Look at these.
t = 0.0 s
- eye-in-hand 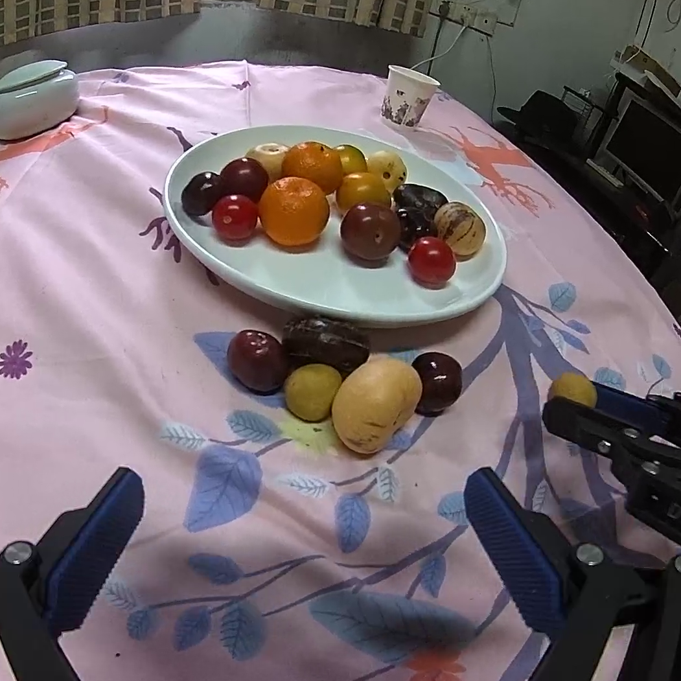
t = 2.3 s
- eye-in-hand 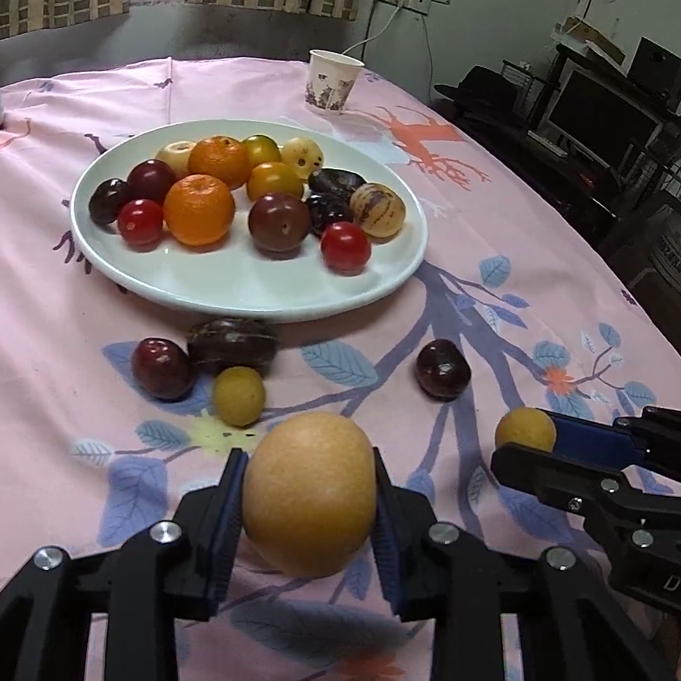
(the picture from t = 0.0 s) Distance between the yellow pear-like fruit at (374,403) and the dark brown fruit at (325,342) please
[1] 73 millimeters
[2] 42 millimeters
2
